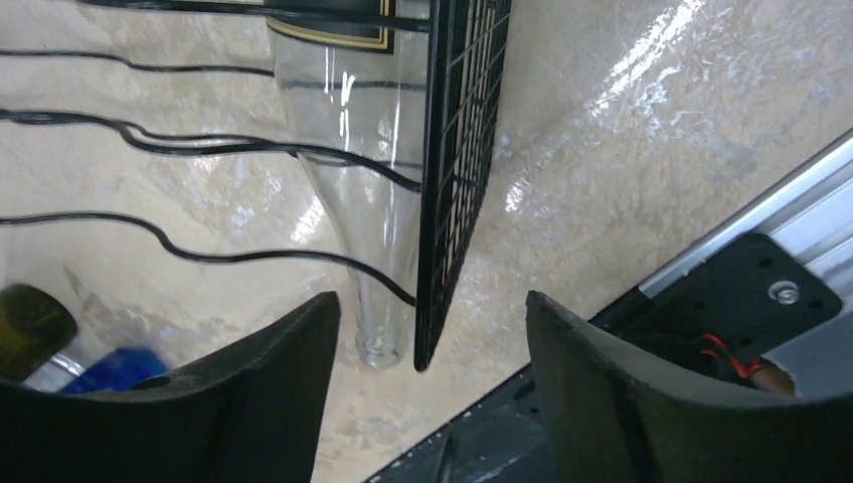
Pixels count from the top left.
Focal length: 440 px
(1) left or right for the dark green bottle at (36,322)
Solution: left
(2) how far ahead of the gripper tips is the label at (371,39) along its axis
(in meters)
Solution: 0.060 meters
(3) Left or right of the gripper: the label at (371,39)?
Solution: left
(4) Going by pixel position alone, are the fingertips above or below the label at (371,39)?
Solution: below
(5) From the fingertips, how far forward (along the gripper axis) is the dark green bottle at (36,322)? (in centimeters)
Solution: 12.9 centimeters
